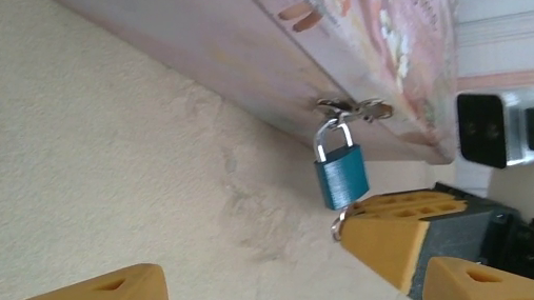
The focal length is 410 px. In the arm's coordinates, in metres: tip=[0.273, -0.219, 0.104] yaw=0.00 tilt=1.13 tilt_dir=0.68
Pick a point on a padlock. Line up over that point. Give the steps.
Padlock: pixel (340, 167)
Going straight down, the gripper lands at: (69, 247)
Offset right in the picture ≈ 0.092 m
Offset up in the picture ≈ 0.031 m
Picture right, in the arm's axes = (cos(yaw), sin(yaw)) = (cos(0.00), sin(0.00)) = (1.000, 0.000)
Picture up, in the arm's axes = (-sin(yaw), cos(yaw)) = (0.000, 1.000)
Move = offset right × picture right + offset up × picture up = 0.092 × (1.000, 0.000) + 0.031 × (0.000, 1.000) = (0.092, 0.031) m
Goal = tip + move = (0.273, -0.219) + (0.092, 0.031) = (0.365, -0.188) m
Distance to move = √(0.092² + 0.031²) = 0.097 m
Lined up before the move (within 0.02 m)? 0.097 ≥ 0.02, so no
